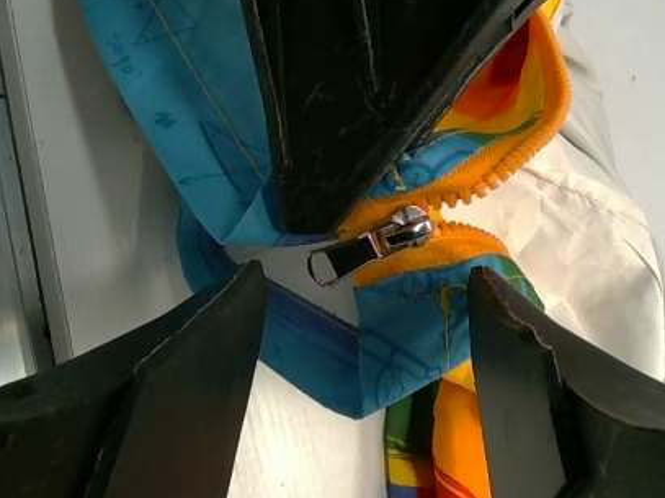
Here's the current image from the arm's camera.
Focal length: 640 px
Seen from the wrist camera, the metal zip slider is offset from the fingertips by 1cm right.
